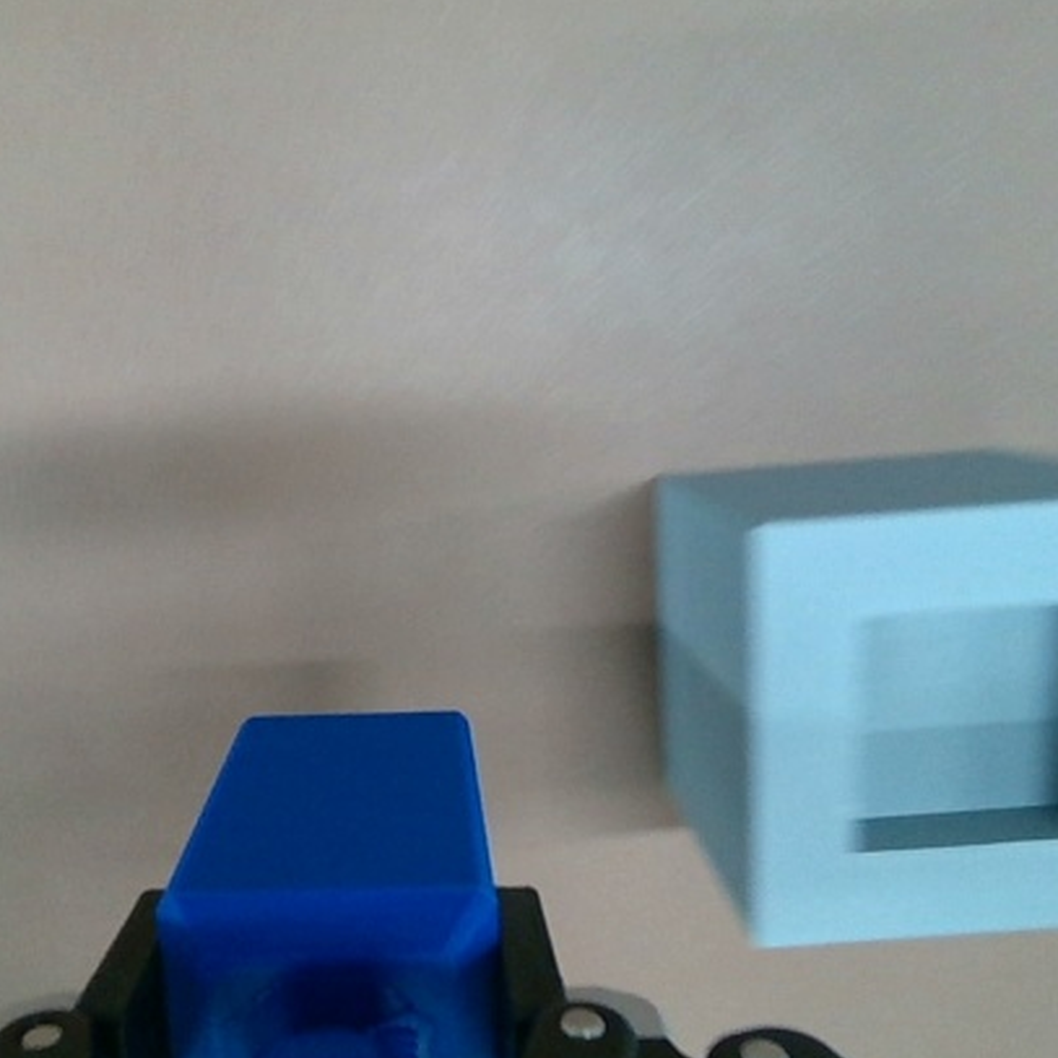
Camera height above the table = 26.9 cm.
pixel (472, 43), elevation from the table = 0.0 cm.
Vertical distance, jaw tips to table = 12.9 cm.
